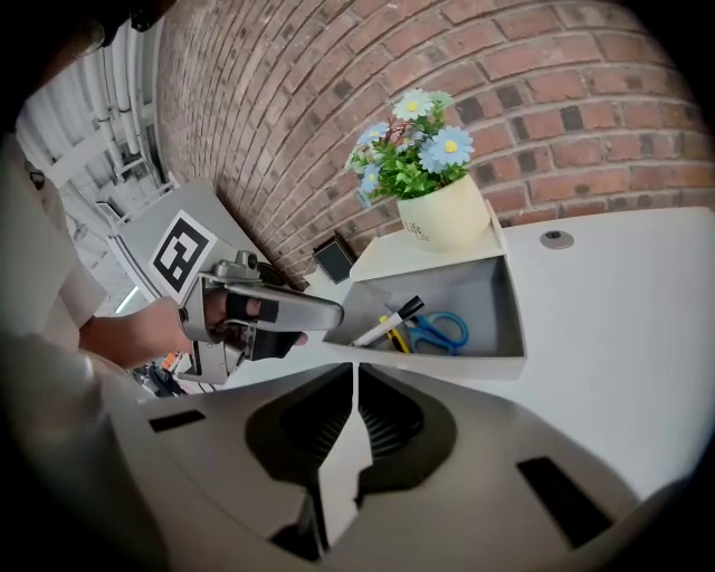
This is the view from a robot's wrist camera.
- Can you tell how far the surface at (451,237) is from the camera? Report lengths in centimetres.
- ~19 centimetres
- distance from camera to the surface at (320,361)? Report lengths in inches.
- ~12 inches
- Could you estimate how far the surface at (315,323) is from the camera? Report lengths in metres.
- ~0.14 metres
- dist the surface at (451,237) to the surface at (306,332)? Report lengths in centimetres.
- ~37 centimetres
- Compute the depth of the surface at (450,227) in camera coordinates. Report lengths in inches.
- ~7 inches
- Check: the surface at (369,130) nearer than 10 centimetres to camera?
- no
